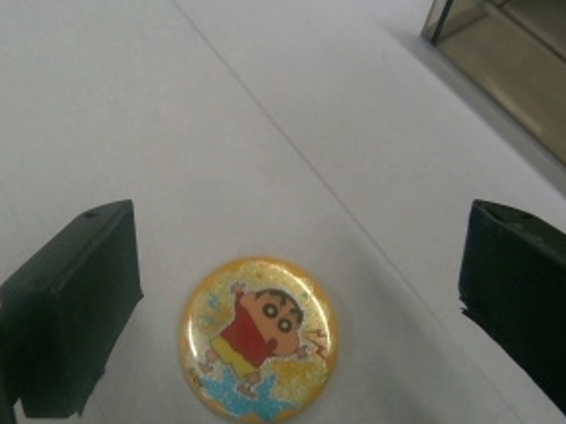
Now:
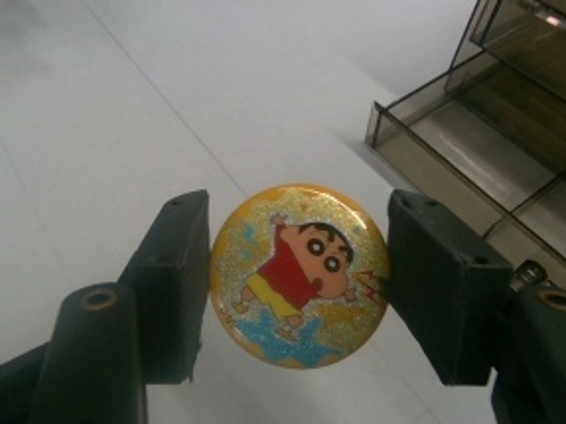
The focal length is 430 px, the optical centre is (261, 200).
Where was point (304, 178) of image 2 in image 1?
[338, 83]
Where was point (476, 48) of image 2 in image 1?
out of view
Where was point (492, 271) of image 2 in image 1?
on the gripper
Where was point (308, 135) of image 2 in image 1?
[344, 25]
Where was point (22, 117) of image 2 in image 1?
out of view
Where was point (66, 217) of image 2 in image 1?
[14, 129]
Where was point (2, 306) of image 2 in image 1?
out of view
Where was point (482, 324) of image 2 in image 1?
on the gripper
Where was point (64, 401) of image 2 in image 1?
on the gripper
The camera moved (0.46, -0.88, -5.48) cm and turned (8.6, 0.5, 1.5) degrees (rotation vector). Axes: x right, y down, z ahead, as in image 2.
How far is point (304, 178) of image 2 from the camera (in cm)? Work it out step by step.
Match in image 1: (338, 83)
Lens distortion: small
Corrected for the turn = (338, 83) rotated by (-8.6, -0.5, -1.5) degrees = (330, 148)
Disparity in y = 148 − 178 = -30 px
Pixels from centre = 148 − 200 = -52 px
Depth = (focal length × move down − pixels from centre × move ahead) ÷ disparity = (430 × (-0.88) − (-52) × (-5.48)) ÷ (-30) = (-378.4 − 284.96) ÷ (-30) = -663.36 ÷ (-30) = 22.1 cm
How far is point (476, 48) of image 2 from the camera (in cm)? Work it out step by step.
Match in image 1: out of view, so can't triangulate
Depth by eye ≈ 22.3 cm
